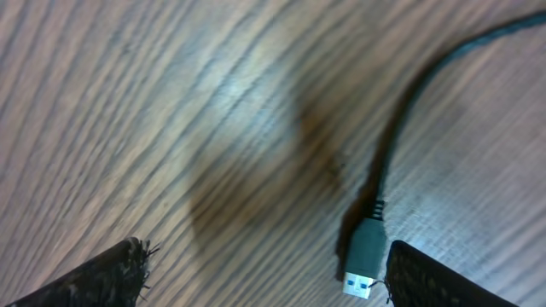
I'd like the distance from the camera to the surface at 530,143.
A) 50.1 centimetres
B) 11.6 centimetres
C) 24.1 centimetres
B
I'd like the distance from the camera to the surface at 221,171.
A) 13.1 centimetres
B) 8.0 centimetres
A
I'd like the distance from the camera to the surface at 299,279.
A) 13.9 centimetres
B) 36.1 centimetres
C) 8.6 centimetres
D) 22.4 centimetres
A
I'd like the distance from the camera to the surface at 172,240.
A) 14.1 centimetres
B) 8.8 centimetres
A
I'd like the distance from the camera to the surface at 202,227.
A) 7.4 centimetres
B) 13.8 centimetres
B
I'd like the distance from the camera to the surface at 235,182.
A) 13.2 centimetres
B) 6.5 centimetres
A
